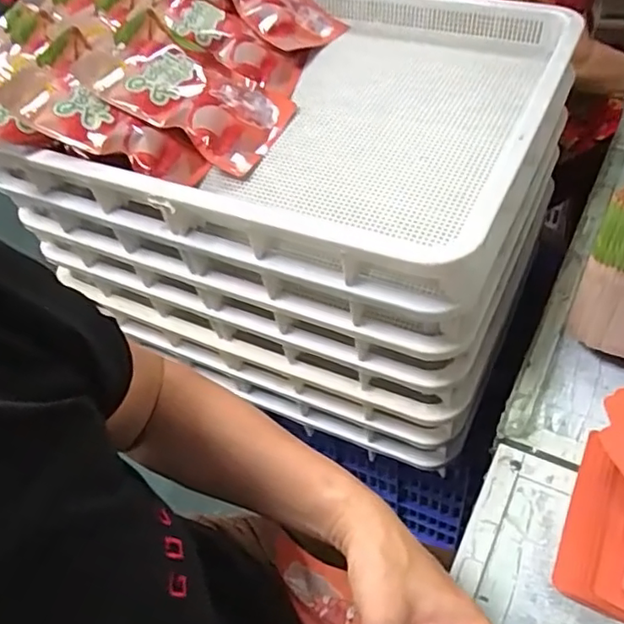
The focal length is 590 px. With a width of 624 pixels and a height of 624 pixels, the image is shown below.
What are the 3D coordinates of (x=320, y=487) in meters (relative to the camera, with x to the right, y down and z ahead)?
(0.006, 0.120, 0.407)

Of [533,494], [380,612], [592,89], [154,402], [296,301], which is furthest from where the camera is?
[592,89]

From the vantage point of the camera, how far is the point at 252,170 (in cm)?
66.7

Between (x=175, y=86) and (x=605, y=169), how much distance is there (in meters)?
0.61

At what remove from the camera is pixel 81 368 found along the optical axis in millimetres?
307

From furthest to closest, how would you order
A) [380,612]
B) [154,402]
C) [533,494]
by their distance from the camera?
[533,494] → [154,402] → [380,612]

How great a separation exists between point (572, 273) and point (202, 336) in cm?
48.7

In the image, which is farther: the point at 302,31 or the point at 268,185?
the point at 302,31

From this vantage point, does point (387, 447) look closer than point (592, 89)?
Yes

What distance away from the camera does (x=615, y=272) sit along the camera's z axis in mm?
589

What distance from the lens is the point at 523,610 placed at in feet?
1.59

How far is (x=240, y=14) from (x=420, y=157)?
32.9cm

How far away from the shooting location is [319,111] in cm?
73.2

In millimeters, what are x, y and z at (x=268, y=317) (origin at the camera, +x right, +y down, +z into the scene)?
(-50, 6, 701)

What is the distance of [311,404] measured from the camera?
0.79 metres

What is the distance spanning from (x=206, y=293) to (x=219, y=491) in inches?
11.62

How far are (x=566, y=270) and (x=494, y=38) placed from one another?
0.33 m

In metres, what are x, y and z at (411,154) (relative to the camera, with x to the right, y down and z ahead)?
(0.113, -0.178, 0.666)

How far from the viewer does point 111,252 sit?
0.73 meters

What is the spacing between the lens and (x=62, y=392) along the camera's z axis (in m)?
0.29

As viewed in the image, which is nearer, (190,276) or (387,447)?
(190,276)

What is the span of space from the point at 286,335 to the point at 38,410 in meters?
0.43

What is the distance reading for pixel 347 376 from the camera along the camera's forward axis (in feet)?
2.33
